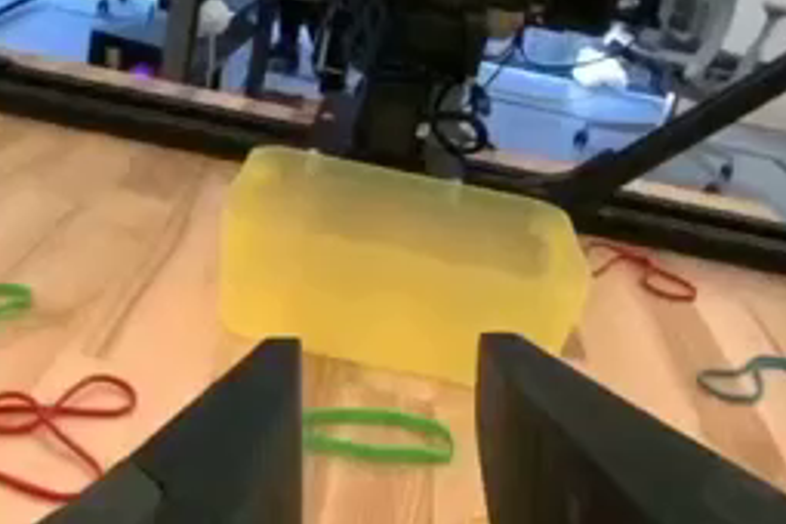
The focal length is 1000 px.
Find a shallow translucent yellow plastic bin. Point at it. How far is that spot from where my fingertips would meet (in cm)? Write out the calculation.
Where the fingertips would meet: at (401, 382), depth ≈ 11.0 cm
Shallow translucent yellow plastic bin: at (386, 263), depth ≈ 48.5 cm
Forward = object depth - fingertip depth = 48.5 - 11.0 = 37.5 cm
Right of the fingertips ≈ 2.7 cm
Down from the fingertips ≈ 0.8 cm
Distance = √(forward² + right² + down²) = √(37.5² + 2.7² + 0.8²) = 37.6 cm
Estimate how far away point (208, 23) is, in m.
2.295
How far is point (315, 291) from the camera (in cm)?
49.6
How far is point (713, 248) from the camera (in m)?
0.765
